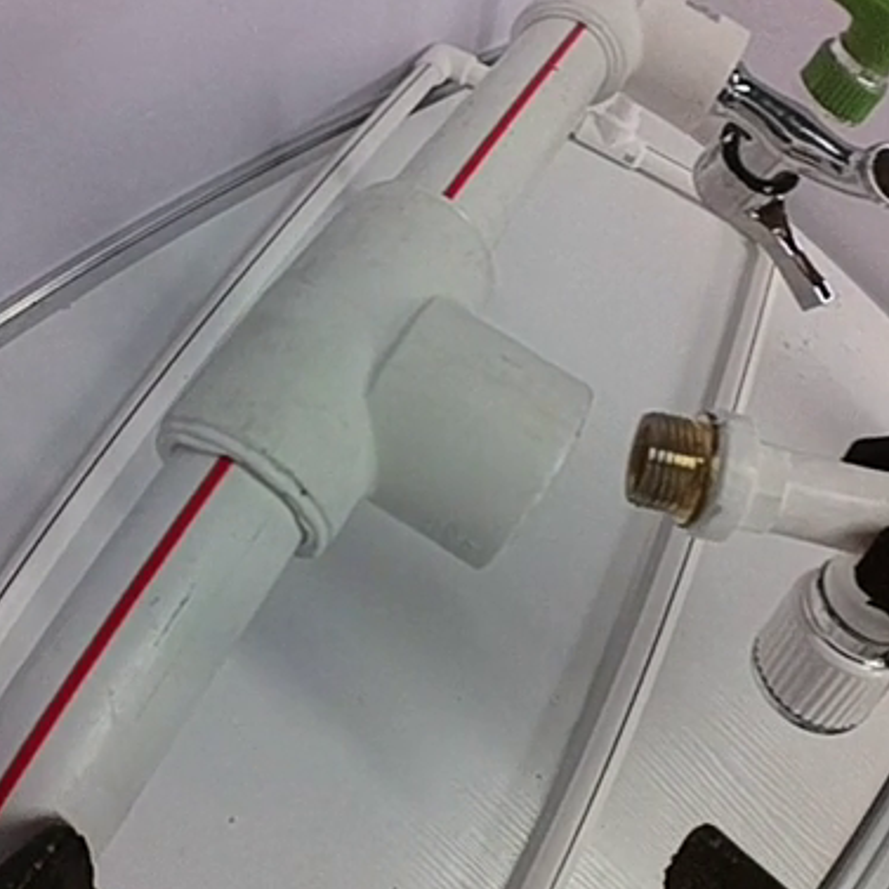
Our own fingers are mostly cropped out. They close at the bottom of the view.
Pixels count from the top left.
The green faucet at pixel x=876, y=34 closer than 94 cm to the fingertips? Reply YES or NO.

YES

